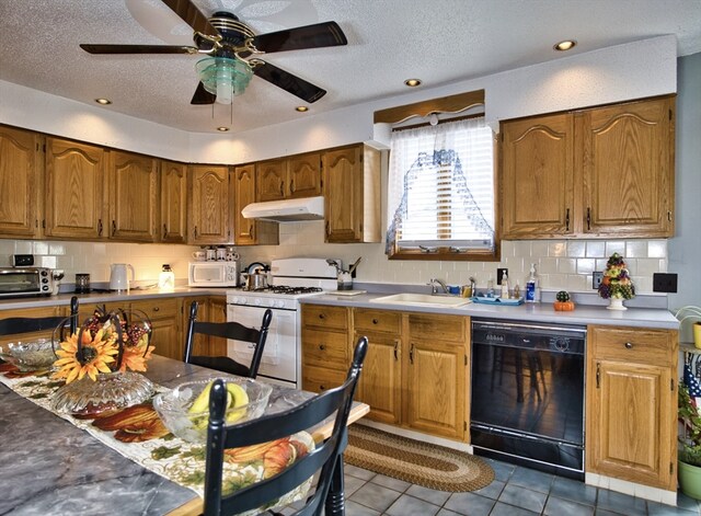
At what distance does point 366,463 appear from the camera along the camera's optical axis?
2.51m

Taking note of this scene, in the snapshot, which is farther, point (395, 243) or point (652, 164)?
point (395, 243)

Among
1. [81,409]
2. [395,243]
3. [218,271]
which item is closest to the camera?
[81,409]

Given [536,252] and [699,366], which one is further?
[536,252]

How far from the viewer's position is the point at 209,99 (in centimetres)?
244

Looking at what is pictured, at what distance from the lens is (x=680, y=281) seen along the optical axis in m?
2.57

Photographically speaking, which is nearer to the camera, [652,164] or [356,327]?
[652,164]

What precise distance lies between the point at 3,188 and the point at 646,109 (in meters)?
4.21

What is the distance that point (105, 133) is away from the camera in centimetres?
366

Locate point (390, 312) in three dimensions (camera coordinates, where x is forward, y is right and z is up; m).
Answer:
(2.88, 0.27, -0.37)

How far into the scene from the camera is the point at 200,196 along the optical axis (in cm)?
426

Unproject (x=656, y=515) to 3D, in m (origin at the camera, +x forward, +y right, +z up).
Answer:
(2.00, 1.43, -1.20)

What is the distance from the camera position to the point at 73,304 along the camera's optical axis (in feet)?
6.63

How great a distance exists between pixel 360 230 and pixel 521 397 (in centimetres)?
171

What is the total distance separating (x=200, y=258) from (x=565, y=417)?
3607 millimetres

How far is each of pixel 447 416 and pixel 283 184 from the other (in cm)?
243

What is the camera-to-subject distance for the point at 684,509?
205 cm

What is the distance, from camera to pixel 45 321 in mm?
2037

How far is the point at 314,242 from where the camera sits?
13.4ft

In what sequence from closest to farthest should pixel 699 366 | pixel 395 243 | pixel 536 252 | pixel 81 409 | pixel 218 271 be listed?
pixel 81 409
pixel 699 366
pixel 536 252
pixel 395 243
pixel 218 271

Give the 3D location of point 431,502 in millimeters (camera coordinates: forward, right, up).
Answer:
(2125, 399, -1211)

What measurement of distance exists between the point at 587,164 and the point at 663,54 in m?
0.68

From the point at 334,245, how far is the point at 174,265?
1803 mm
